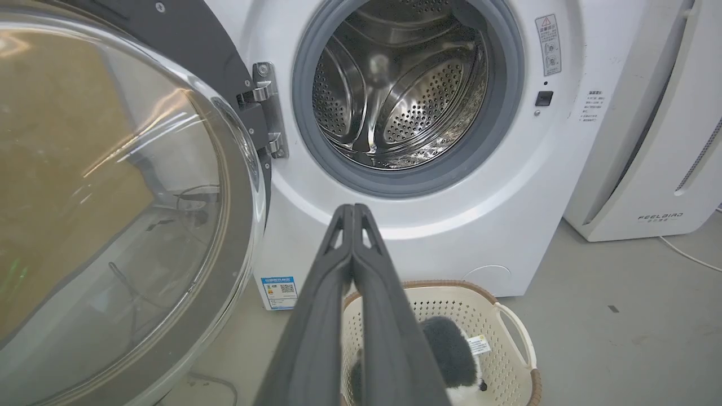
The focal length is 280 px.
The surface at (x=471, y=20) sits 36.5 cm from the camera.
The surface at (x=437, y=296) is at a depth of 54.1 cm.
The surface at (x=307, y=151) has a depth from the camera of 44.3 cm.
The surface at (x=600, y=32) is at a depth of 33.7 cm.
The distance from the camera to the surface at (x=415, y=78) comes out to 69.0 cm.
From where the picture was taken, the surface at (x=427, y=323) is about 48.7 cm away.
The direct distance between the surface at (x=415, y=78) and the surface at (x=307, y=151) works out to 40.6 cm.
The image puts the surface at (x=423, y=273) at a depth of 57.1 cm.
